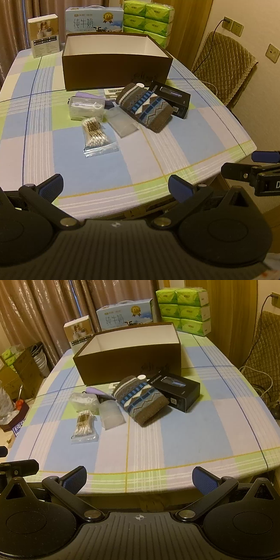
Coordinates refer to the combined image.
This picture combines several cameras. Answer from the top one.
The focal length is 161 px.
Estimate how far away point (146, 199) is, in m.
0.287
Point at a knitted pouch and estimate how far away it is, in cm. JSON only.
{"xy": [145, 107], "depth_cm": 39.8}
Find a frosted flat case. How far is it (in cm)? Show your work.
Location: (123, 123)
Endpoints: (110, 109), (131, 133)
Span in the image = sqrt((131 - 110)**2 + (133 - 109)**2) = 32 px
True span ~ 8.0 cm
Depth = focal length * true span / span in the image = 161 * 8.0 / 32 = 40.2 cm
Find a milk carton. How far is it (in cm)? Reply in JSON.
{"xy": [96, 21], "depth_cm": 60.5}
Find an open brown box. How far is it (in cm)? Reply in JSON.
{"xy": [116, 65], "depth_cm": 44.0}
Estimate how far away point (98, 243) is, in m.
0.048
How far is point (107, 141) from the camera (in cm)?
35.3
